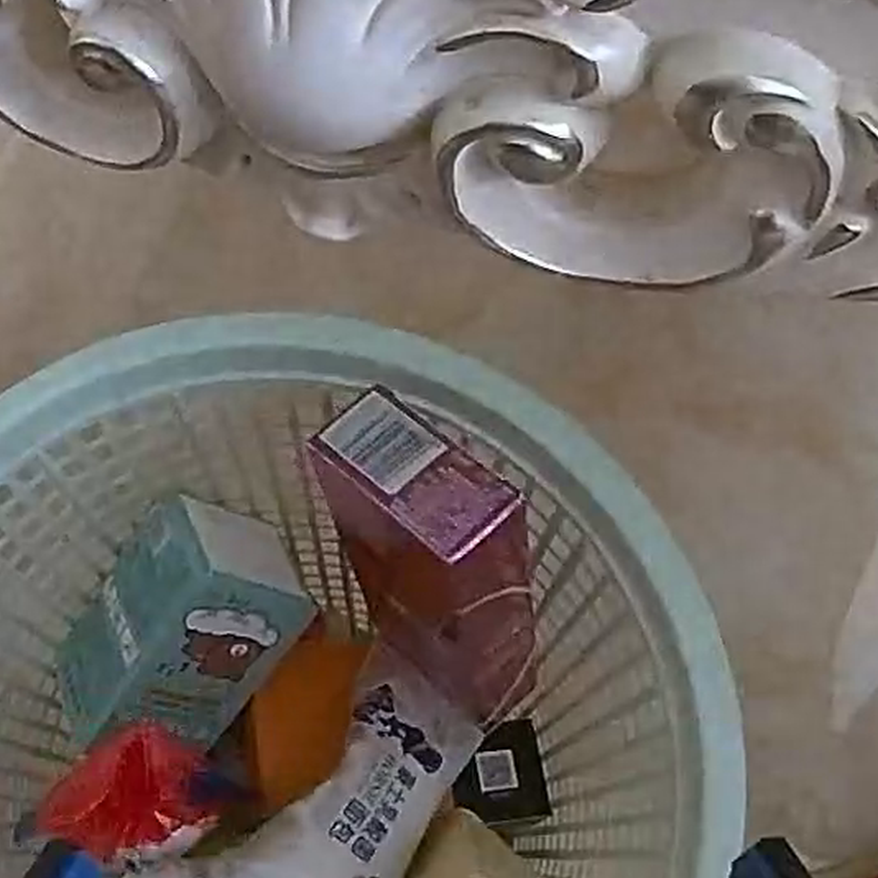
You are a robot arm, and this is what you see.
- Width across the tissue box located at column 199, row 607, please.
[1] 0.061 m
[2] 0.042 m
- [1]
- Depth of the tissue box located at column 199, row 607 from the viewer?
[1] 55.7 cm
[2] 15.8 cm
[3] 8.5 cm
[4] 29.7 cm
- [4]
